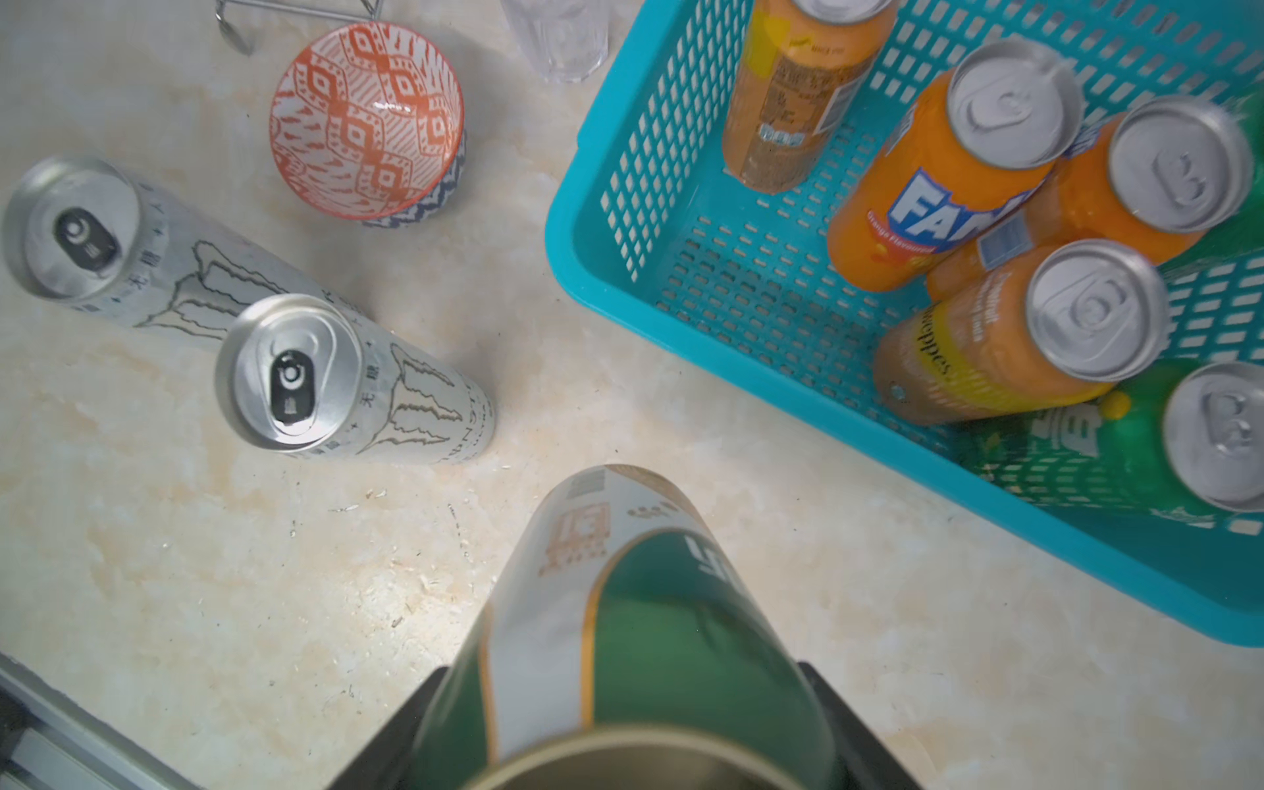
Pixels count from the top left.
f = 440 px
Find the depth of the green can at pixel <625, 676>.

2.3in.

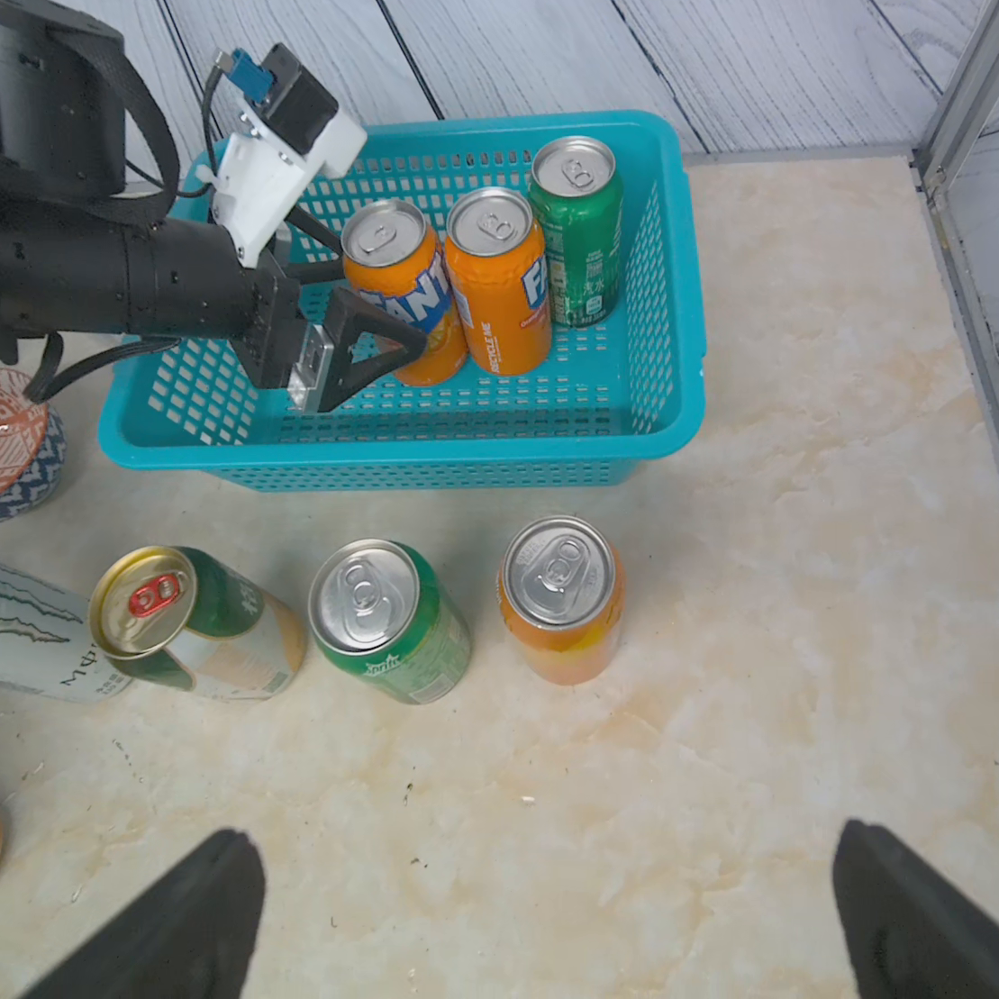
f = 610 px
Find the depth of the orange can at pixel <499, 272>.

14.6in.

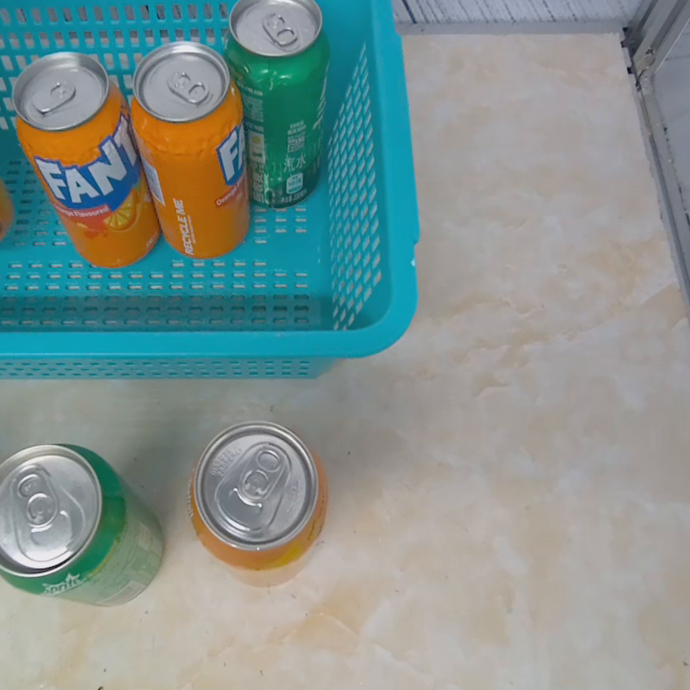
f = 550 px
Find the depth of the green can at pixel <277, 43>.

12.2in.

